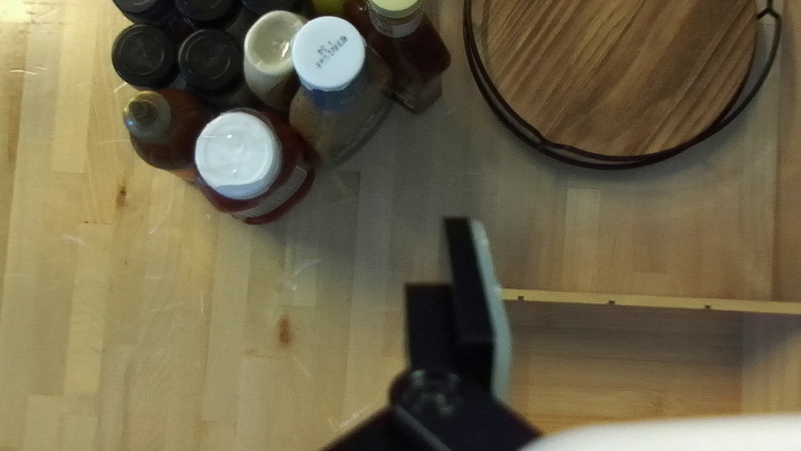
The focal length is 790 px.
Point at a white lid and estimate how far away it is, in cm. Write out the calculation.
Position in the image: (236, 150)
Edge pixels: (204, 127), (272, 182)
Size in the image = √((272 - 204)² + (182 - 127)²) = 87 px
Real size ≈ 5.5 cm
Distance = focal length · real size / size in the image = 790 · 5.5 / 87 = 49.9 cm
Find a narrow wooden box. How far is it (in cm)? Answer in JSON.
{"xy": [621, 356], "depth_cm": 62.7}
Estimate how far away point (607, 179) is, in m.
0.643
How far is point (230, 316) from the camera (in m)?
0.639
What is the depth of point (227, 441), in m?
0.633
